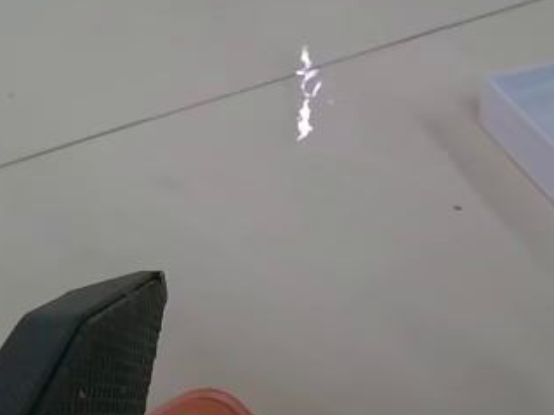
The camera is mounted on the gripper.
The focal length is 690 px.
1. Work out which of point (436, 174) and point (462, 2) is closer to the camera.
Pretty sure it's point (436, 174).
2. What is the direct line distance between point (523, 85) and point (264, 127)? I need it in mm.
About 113 mm.
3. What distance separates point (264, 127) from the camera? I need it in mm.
Close to 271 mm.
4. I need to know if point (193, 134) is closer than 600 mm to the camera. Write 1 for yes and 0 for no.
1
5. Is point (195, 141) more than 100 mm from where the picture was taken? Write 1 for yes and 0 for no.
1
